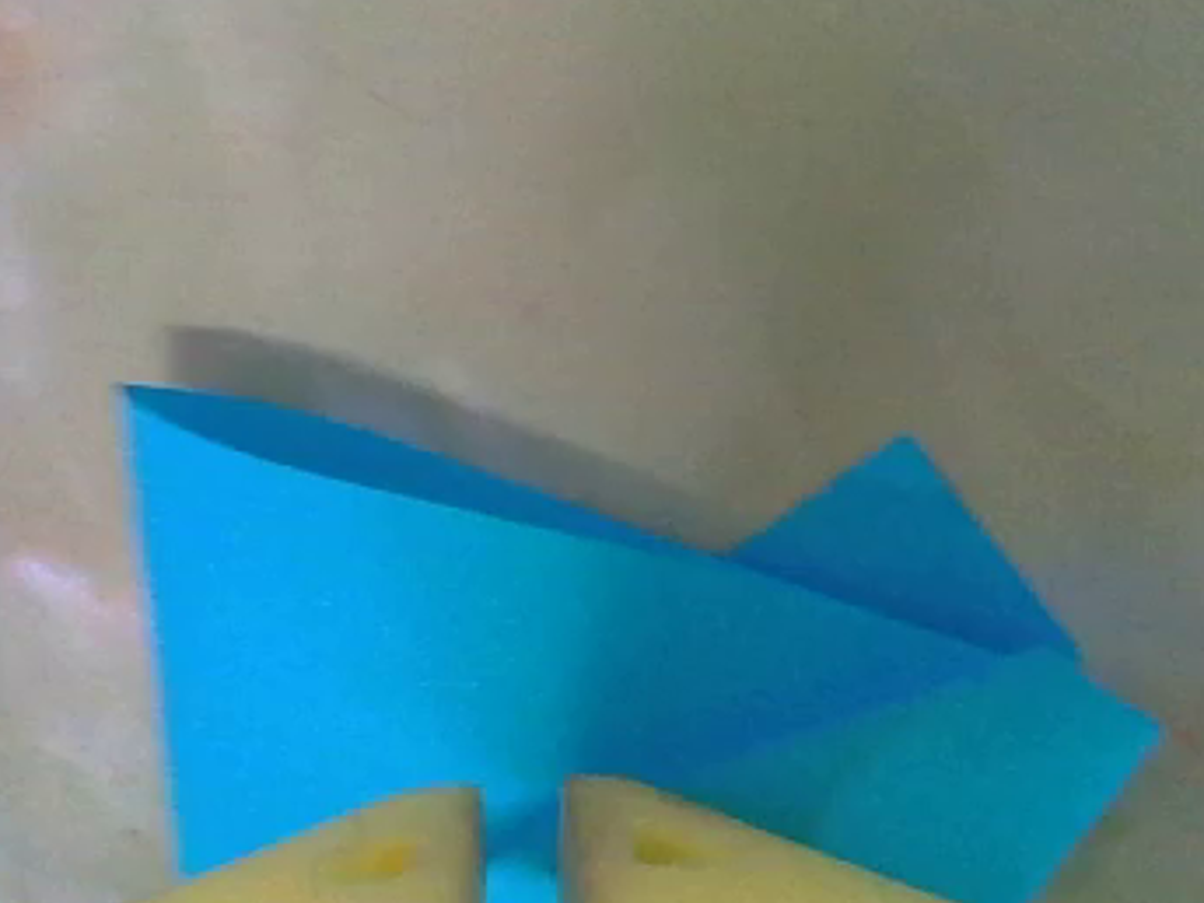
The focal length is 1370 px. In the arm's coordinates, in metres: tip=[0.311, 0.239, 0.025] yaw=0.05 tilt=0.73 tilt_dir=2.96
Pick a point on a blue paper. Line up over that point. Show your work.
Blue paper: at (418, 628)
Spot straight below the gripper: (627, 765)
Gap right in the image ≈ -0.016 m
Gap up in the image ≈ 0.009 m
Image right, in the arm's axes = (cos(yaw), sin(yaw)) = (cos(0.05), sin(0.05)) = (0.999, 0.050)
Image up, in the arm's axes = (-sin(yaw), cos(yaw)) = (-0.050, 0.999)
Move = gap right × image right + gap up × image up = -0.016 × (0.999, 0.050) + 0.009 × (-0.050, 0.999) = (-0.016, 0.008) m
Target = tip + move = (0.311, 0.239) + (-0.016, 0.008) = (0.295, 0.247) m
Distance to move = √((-0.016)² + 0.008²) = 0.018 m
Lined up to begin with (within 0.02 m)? 0.018 < 0.02, so yes
